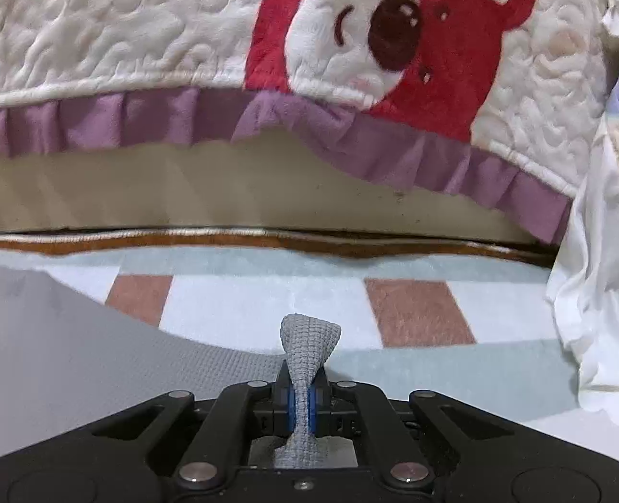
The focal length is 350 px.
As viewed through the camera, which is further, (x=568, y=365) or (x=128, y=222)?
(x=128, y=222)

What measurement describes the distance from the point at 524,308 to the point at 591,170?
13.5 cm

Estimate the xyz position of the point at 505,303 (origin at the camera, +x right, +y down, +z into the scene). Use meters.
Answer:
(0.154, 0.037, 0.247)

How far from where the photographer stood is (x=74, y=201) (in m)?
0.257

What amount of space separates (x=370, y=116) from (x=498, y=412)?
187 mm

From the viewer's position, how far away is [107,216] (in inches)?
10.62

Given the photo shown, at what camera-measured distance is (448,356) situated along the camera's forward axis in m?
0.200

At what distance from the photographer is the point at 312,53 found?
0.583ft

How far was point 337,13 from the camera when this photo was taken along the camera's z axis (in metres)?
0.168

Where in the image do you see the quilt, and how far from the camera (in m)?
(115, 51), 0.193 m

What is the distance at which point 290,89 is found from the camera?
0.188 meters

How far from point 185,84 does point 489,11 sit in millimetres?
219

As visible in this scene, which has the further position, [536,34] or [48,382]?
[536,34]

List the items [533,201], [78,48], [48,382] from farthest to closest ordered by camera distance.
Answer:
[533,201] > [78,48] > [48,382]

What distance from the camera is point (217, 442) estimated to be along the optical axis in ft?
0.205

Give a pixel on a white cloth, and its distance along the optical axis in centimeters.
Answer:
[594,339], 20.4 centimeters

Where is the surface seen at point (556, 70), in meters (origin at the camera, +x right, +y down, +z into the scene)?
(0.198, -0.152, 0.210)

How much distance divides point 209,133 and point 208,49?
0.061 meters

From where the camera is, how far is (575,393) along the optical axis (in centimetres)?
17.6

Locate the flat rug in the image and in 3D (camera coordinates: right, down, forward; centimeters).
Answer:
(235, 301), at (-4.7, 3.1, 22.3)
